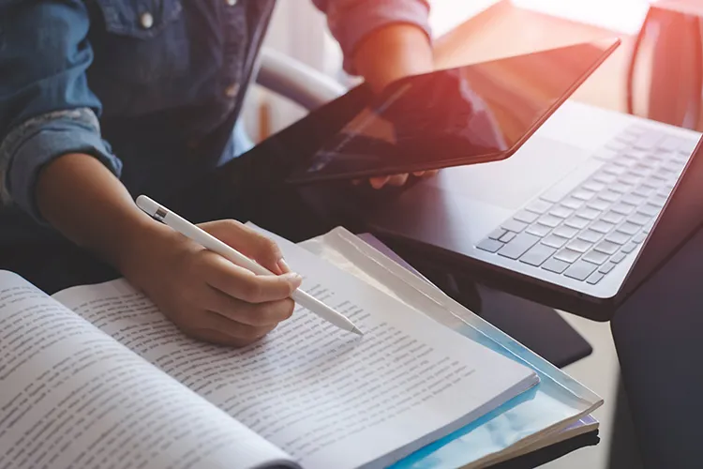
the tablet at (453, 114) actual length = 27.6cm
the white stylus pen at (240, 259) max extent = 16.9cm
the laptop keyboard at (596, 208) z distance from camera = 92.7cm
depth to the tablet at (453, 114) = 94.2cm
